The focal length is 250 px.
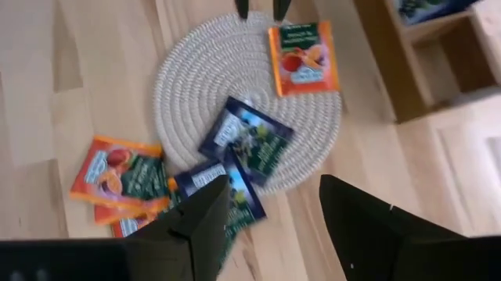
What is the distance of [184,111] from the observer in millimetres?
262

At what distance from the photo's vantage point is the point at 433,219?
258mm

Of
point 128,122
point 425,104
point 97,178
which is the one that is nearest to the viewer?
point 425,104

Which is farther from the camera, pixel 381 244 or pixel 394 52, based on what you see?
pixel 394 52

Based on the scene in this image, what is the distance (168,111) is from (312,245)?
19.9cm

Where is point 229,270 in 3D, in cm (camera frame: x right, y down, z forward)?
(-2.4, 12.6, 24.7)

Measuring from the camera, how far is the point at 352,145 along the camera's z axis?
26.7cm

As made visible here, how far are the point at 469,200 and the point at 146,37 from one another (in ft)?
1.269

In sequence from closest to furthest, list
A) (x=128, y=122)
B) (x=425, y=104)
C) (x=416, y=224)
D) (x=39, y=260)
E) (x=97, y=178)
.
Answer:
(x=39, y=260)
(x=416, y=224)
(x=425, y=104)
(x=97, y=178)
(x=128, y=122)

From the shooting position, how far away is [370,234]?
2.72 inches

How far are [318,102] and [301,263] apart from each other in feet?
0.534

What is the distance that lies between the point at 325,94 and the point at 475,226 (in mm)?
204

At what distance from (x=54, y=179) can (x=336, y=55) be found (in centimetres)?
32.3

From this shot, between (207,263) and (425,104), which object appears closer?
(207,263)

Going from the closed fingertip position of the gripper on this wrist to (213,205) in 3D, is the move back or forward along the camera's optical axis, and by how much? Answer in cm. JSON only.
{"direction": "back", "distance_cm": 3.1}

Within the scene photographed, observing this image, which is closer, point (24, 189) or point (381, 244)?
point (381, 244)

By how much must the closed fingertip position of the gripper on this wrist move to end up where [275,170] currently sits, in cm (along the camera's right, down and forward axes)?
(1.1, 1.1, 14.6)

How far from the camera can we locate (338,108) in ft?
0.871

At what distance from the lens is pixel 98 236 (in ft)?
0.813

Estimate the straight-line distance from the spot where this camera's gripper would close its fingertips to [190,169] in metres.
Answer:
0.157

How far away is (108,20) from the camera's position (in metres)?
0.280

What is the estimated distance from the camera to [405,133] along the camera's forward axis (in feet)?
0.885

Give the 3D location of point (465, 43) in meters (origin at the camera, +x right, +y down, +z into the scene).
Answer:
(0.207, -0.096, 0.246)

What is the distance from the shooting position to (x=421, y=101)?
227 millimetres

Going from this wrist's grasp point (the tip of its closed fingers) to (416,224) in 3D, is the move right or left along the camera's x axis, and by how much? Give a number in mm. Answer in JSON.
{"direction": "right", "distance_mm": 30}

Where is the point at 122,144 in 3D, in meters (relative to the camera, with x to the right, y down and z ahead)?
(-0.134, 0.004, 0.258)

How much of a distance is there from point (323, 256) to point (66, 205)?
0.860ft
